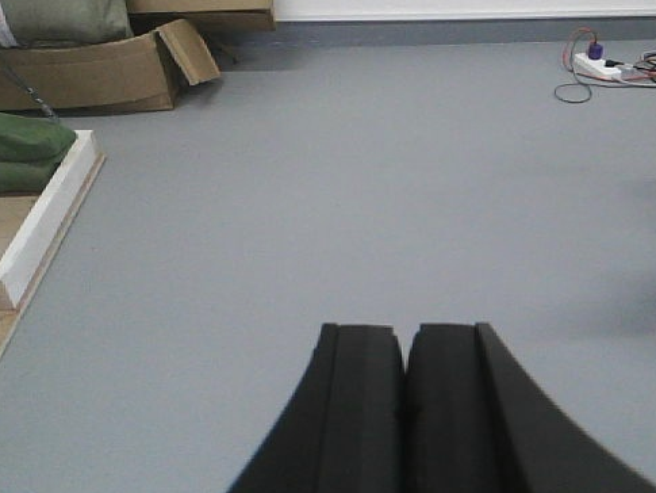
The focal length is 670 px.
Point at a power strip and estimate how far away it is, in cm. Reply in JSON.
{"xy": [587, 67], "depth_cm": 256.7}
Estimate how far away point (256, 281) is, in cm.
152.8
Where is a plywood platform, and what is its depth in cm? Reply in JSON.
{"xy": [29, 229], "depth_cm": 152.0}
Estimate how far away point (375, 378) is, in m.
0.109
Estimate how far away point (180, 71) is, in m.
2.334
